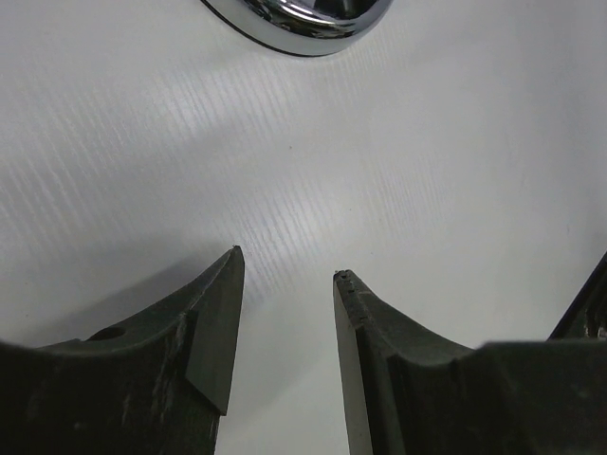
What's the camera depth reading for the point at (x=46, y=289)? Reply in plain English.
=> It's about 130 millimeters away.
Where along the depth axis is the point at (x=219, y=372), counting from the camera? Reply in plain English.
=> 112 millimeters or so.
Distance of the point at (x=459, y=197) from the lens? Reply in plain English.
=> Depth: 279 millimeters.
Tell me the distance between the point at (x=46, y=289) and the point at (x=459, y=197). Reply in plain English.
=> It comes to 260 millimeters.
